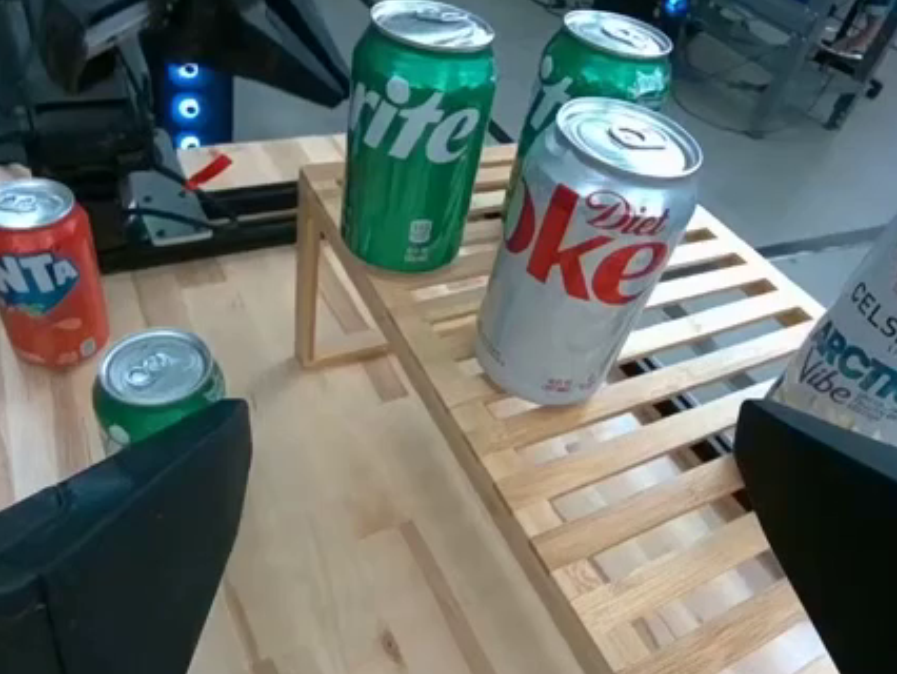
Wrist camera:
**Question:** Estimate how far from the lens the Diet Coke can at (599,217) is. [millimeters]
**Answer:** Roughly 234 mm.

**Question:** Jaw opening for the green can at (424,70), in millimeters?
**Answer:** Roughly 60 mm.

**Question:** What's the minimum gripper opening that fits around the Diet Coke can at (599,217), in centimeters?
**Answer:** Roughly 6.0 cm.

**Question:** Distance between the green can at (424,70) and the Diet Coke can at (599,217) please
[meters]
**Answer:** Roughly 0.098 m.

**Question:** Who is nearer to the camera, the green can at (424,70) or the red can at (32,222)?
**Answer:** The green can.

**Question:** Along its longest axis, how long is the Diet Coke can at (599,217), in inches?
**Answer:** Roughly 5.0 in.

